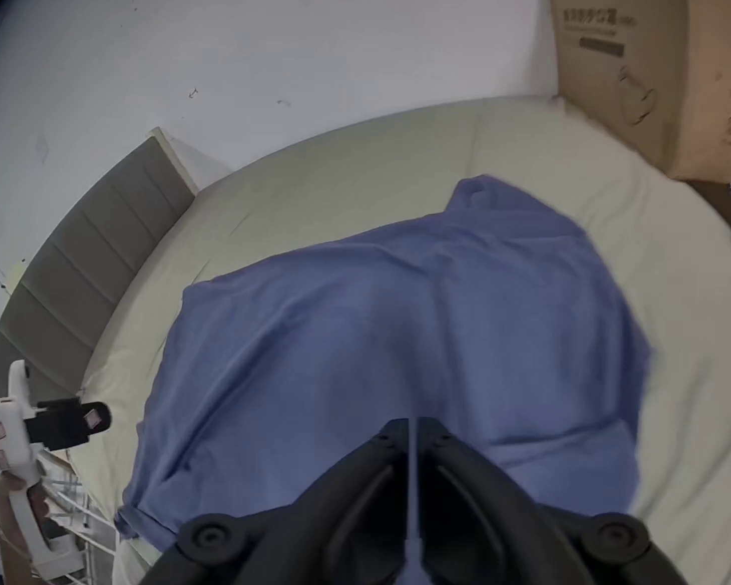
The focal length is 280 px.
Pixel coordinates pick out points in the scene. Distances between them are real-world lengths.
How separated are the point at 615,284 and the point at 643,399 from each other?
0.396 ft

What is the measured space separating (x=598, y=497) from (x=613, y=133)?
70.6 cm

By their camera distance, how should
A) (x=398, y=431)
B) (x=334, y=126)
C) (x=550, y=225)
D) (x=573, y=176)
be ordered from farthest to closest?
(x=334, y=126), (x=573, y=176), (x=550, y=225), (x=398, y=431)

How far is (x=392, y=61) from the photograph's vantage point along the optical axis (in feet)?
2.312

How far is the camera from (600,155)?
359mm

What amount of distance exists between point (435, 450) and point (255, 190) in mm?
812

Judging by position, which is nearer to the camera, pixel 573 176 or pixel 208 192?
pixel 573 176

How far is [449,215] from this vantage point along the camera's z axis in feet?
1.108

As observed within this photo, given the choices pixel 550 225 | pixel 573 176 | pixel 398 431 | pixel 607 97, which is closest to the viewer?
pixel 398 431

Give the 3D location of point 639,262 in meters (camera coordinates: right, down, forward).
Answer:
(0.301, -0.039, 0.213)

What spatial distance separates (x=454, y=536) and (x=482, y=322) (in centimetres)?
19.5

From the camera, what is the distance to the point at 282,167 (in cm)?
78.9

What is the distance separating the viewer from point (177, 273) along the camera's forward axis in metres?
0.596

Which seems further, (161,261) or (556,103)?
(161,261)

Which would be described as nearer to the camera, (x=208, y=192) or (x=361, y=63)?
(x=361, y=63)

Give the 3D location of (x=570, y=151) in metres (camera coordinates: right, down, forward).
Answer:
(0.367, -0.273, 0.390)

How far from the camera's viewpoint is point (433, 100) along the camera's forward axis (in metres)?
0.781

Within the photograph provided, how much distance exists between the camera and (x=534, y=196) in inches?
13.15

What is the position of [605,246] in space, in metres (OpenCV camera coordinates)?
(0.272, -0.058, 0.244)

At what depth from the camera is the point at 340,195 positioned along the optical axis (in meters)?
0.513

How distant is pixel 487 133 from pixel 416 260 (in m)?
0.429

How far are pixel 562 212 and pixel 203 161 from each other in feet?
4.304

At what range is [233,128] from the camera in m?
0.934
